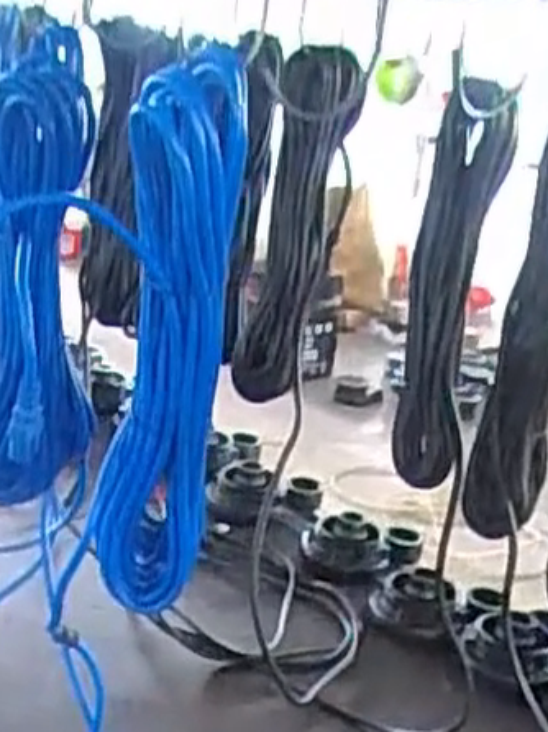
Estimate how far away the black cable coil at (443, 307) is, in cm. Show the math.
Edge pixels: (488, 80), (408, 485)
Actual size ≈ 34.6 cm
Size in the image = √((488 − 408)² + (485 − 80)²) = 413 px
Focal length ≈ 1130 px
Depth = focal length × actual size ÷ size in the image = 1130 × 34.6 ÷ 413 = 94.7 cm
